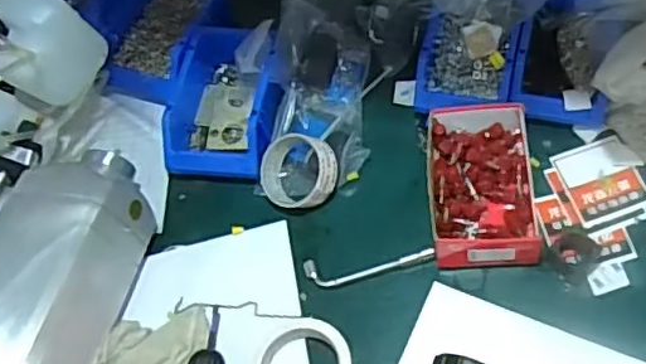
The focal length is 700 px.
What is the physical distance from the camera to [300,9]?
0.923 metres

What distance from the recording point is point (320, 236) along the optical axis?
832 millimetres

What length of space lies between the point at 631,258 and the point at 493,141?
0.203 m

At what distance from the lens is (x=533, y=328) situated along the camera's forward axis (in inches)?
29.05

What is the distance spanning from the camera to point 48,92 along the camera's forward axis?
2.717ft

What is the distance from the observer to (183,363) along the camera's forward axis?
0.768m

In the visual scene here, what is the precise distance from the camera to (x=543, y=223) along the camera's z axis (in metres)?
0.772

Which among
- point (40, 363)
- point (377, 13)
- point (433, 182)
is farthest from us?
point (377, 13)

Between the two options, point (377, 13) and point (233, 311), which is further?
point (377, 13)

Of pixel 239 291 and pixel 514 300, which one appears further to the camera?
pixel 239 291

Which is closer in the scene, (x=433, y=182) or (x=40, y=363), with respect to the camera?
(x=40, y=363)

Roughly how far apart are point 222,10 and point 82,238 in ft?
1.192

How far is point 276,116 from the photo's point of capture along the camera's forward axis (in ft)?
2.897

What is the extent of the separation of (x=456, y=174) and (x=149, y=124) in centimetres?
40.7

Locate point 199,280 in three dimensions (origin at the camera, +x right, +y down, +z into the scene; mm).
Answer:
(-138, 112, 866)

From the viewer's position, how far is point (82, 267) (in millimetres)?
750

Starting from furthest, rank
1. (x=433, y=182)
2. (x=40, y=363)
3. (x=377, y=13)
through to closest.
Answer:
(x=377, y=13), (x=433, y=182), (x=40, y=363)

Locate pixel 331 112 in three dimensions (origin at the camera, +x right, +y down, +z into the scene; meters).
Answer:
(0.013, -0.088, 0.894)

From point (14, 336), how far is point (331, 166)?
342 mm

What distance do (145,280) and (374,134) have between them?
31.3cm

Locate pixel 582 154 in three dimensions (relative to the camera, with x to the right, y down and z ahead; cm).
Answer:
(30.9, -3.2, 80.4)

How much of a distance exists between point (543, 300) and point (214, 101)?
1.561 ft

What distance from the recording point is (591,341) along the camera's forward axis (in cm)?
71.9
